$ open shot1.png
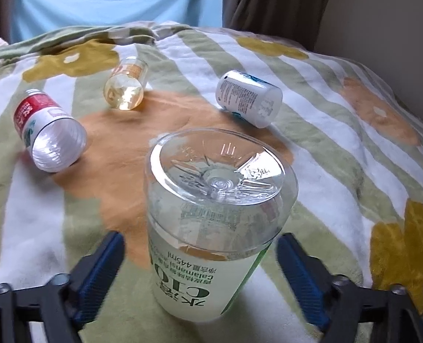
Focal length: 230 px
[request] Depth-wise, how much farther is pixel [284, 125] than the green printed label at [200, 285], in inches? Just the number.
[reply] 9.9
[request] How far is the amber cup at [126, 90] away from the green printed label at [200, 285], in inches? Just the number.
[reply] 11.3
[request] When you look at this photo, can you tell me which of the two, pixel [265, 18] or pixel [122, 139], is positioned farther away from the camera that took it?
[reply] pixel [265, 18]
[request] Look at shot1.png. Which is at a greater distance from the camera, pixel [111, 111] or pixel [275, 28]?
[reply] pixel [275, 28]
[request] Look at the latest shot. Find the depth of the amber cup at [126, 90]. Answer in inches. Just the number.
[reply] 11.5
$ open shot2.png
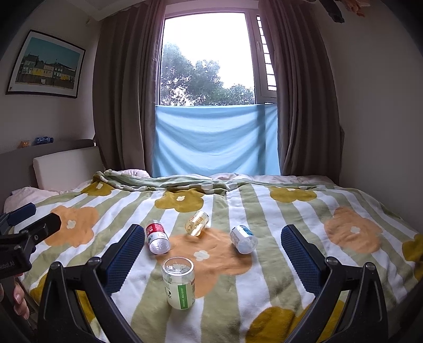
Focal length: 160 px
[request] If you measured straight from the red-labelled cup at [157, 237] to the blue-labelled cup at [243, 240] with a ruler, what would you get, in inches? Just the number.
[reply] 9.4
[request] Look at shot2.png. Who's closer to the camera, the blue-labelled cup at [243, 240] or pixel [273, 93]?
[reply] blue-labelled cup at [243, 240]
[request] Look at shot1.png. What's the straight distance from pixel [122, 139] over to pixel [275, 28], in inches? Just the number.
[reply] 47.4
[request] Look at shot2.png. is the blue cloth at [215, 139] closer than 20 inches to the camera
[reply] No.
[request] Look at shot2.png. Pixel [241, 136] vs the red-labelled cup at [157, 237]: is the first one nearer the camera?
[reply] No.
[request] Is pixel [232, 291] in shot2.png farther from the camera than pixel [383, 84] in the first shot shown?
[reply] No.
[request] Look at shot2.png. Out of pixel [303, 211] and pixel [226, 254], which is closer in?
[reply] pixel [226, 254]
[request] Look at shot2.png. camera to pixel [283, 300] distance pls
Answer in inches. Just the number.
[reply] 9.7
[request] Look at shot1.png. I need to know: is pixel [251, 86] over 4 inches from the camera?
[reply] Yes.
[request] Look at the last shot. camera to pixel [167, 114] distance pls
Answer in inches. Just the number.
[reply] 47.2
